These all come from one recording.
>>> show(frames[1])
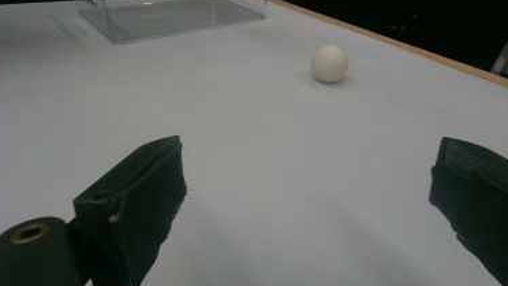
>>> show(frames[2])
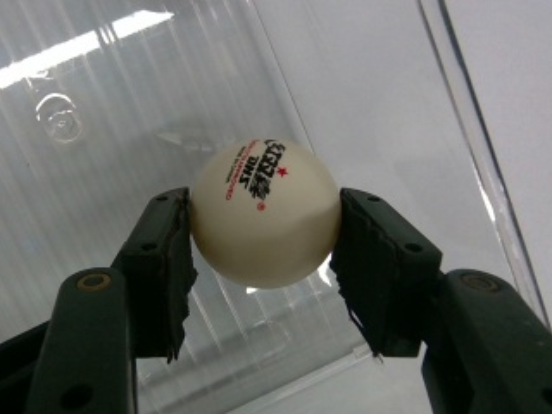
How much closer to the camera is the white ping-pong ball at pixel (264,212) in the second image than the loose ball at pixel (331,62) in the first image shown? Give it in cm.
21.7 cm
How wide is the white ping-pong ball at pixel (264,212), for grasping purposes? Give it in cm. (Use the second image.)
~3.8 cm
